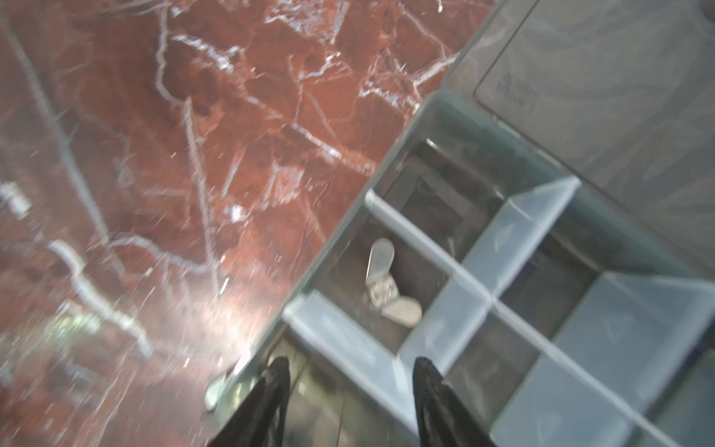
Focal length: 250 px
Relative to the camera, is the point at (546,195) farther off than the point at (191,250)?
no

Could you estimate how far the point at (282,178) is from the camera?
approx. 18.3 centimeters

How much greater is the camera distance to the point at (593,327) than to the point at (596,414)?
approx. 2.9 centimeters

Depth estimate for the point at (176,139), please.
approx. 19.1 centimeters

